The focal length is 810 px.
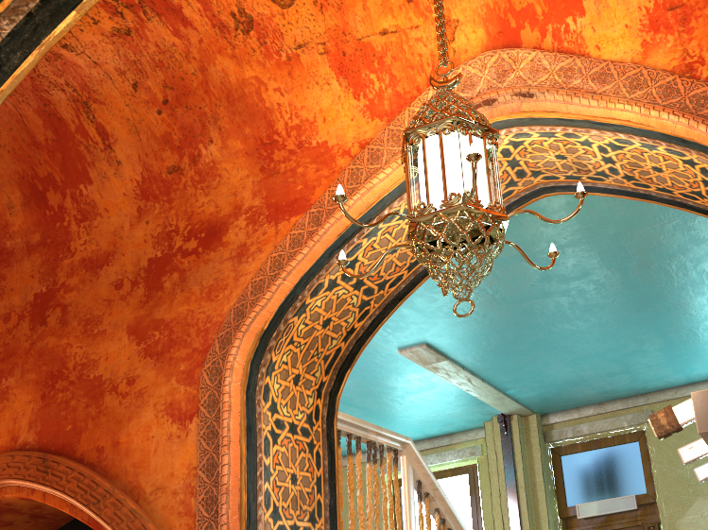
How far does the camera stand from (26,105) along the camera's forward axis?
20.5 ft

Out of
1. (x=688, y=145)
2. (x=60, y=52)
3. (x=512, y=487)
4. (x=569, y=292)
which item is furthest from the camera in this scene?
(x=512, y=487)

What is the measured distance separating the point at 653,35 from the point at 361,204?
6.70 feet

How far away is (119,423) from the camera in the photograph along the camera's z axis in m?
5.66

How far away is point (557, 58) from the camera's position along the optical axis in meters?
4.80

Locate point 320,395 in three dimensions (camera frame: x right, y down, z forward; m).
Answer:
(-0.22, 0.96, 6.03)

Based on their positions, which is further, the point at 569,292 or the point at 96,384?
the point at 569,292

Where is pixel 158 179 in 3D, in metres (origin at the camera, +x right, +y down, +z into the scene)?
(-1.33, -0.58, 6.13)

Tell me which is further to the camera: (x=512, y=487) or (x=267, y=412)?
(x=512, y=487)

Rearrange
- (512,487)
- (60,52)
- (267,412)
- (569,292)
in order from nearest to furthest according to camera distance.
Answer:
(267,412)
(60,52)
(569,292)
(512,487)

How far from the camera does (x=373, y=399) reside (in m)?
10.7

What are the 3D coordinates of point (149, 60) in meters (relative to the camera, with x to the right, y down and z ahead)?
(-1.30, -1.31, 5.82)

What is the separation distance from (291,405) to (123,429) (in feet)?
3.49

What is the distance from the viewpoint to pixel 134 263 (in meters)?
6.13

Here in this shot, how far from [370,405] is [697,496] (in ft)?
15.8

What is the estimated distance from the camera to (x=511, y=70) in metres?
4.91

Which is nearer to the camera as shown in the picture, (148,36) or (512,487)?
(148,36)

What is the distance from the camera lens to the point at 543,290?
771 centimetres

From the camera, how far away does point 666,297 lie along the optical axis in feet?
26.2

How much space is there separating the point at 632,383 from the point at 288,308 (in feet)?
22.9

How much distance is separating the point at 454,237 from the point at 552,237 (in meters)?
3.11

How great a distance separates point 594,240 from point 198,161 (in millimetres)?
3218

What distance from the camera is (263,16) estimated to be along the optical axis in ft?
17.8
